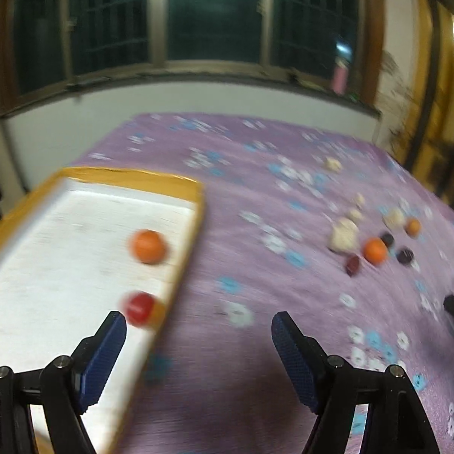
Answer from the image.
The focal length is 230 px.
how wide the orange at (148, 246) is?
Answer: 33 mm
